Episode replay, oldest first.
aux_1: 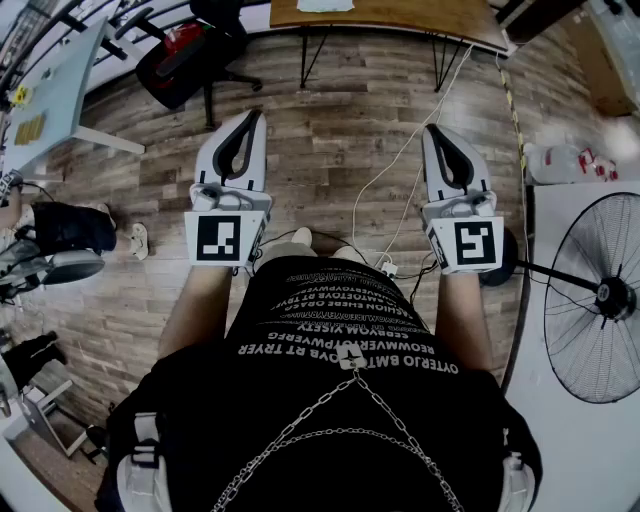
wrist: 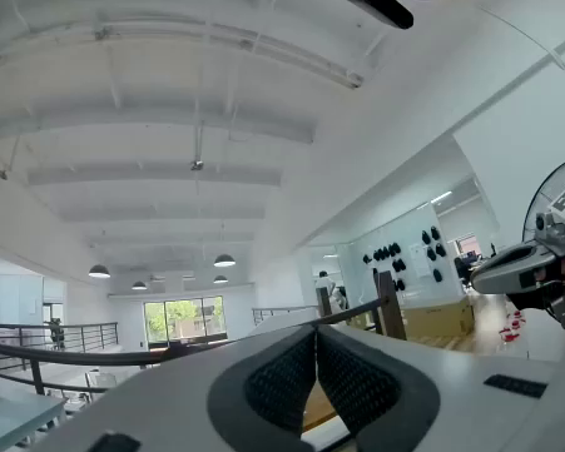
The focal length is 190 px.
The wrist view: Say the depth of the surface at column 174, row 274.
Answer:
Its depth is about 5.88 m.
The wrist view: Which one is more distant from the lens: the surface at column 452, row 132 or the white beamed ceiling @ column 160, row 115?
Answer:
Probably the white beamed ceiling @ column 160, row 115.
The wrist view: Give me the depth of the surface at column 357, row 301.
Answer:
Around 4.28 m.
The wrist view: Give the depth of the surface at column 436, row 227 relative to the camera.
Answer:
Its depth is about 2.69 m.
